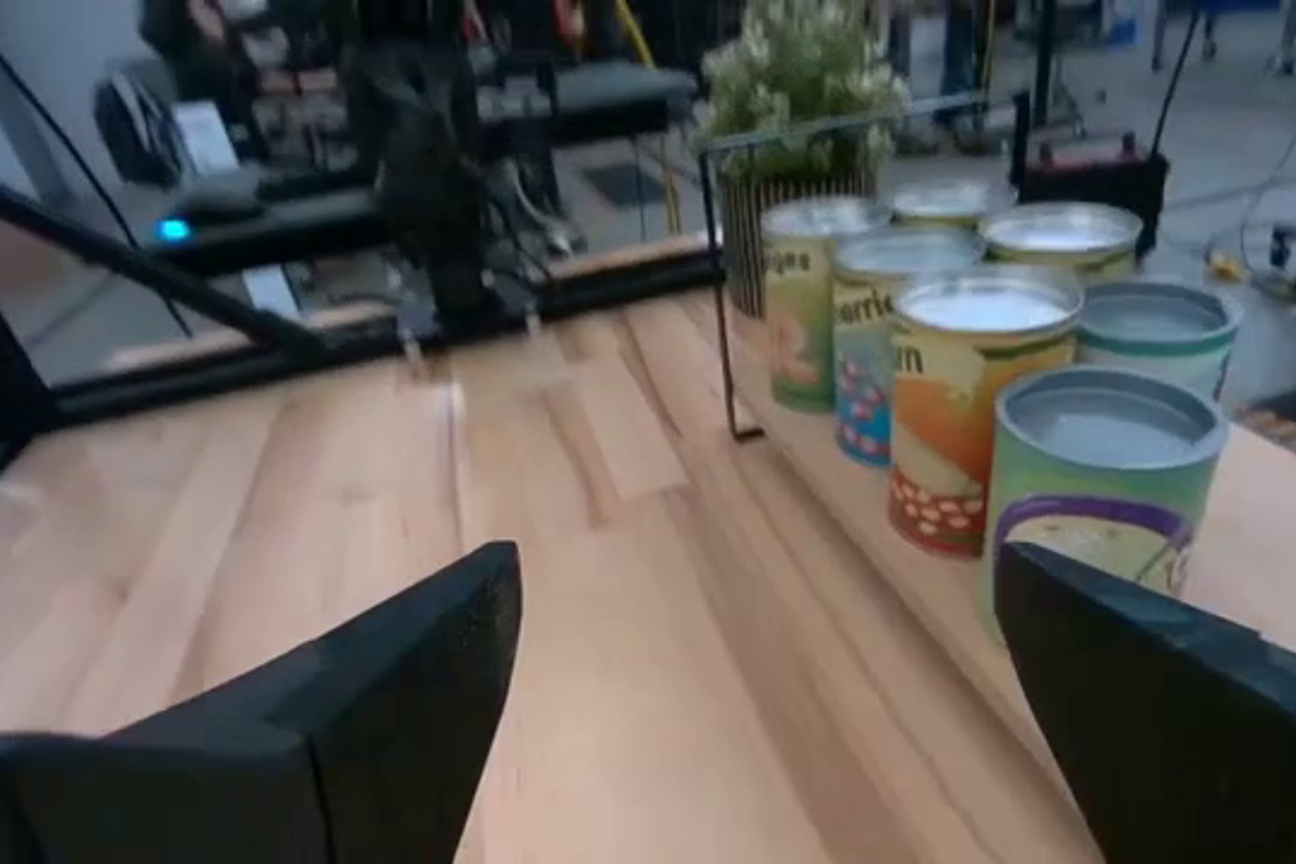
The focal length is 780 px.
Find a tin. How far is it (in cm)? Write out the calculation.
Position in the image: (1074, 236)
Opposite edges: (983, 223), (1134, 251)
Size in pixels = sqrt((1134 - 983)**2 + (251 - 223)**2) = 154 px
Real size ~ 6.5 cm
Distance from the camera = focal length * real size / size in pixels = 780 * 6.5 / 154 = 32.9 cm
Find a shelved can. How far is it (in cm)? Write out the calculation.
Position in the image: (807, 224)
Opposite edges: (773, 395), (831, 197)
Size in pixels = sqrt((831 - 773)**2 + (395 - 197)**2) = 206 px
Real size ~ 11.3 cm
Distance from the camera = focal length * real size / size in pixels = 780 * 11.3 / 206 = 42.8 cm
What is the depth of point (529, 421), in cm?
55.7
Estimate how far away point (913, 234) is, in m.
0.38
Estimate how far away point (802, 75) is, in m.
0.56
